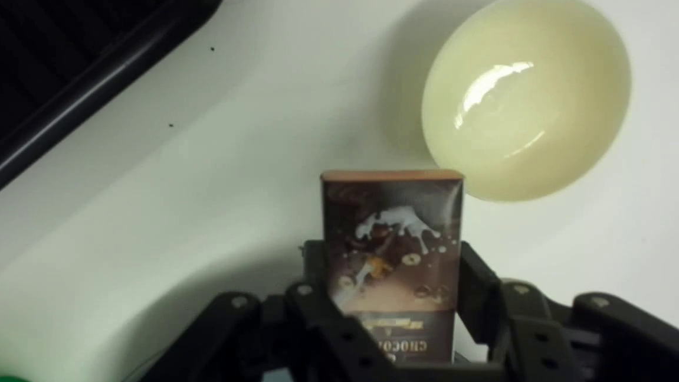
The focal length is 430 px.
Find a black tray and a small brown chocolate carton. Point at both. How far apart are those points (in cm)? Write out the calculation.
Black tray: at (59, 104), depth ~ 17.8 cm
Small brown chocolate carton: at (395, 252), depth ~ 14.7 cm
Difference across the image ~ 14.4 cm
Depth difference = 17.8 - 14.7 = 3.1 cm
Straight-line distance = sqrt(difference across the image**2 + depth difference**2) = sqrt(14.4**2 + 3.1**2) = 14.7 cm
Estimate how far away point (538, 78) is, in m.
0.190
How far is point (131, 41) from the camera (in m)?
0.169
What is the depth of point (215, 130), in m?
0.207
